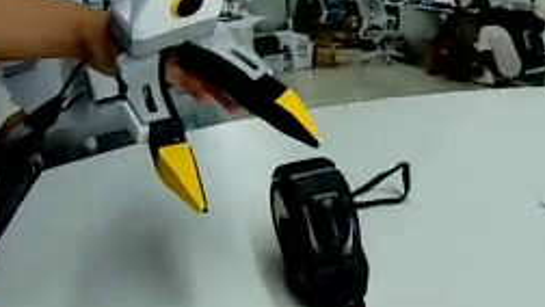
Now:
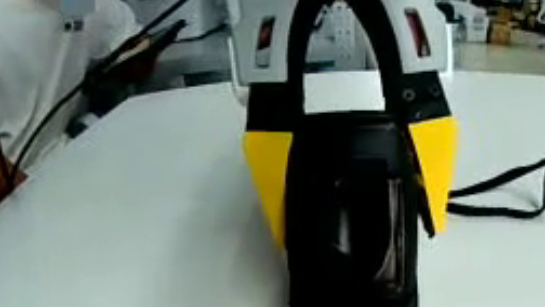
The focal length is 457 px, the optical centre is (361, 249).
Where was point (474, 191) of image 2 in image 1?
[357, 193]
